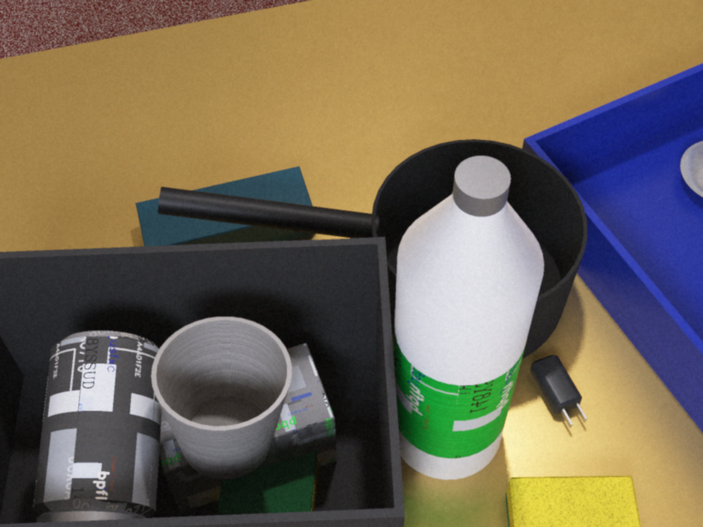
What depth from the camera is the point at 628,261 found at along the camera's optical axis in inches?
31.31

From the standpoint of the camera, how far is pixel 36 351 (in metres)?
0.794

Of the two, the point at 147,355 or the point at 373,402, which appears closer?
the point at 147,355

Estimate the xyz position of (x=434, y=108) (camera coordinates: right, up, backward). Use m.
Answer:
(0.082, 0.153, -0.993)

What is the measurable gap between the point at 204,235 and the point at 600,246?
1.093 feet

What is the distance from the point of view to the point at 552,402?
79.4cm

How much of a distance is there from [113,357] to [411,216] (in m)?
0.328

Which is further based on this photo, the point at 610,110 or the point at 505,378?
the point at 610,110

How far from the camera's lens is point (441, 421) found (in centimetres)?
69.2

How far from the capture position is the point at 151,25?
2230 millimetres

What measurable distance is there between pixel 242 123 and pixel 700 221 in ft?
1.440

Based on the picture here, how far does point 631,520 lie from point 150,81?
62.2 centimetres

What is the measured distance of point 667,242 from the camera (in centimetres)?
89.3

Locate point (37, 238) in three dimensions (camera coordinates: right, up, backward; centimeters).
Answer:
(-28.3, 2.3, -90.9)

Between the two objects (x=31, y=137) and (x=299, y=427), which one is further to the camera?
(x=31, y=137)

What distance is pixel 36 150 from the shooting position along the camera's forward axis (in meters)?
0.969

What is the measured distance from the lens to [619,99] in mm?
894
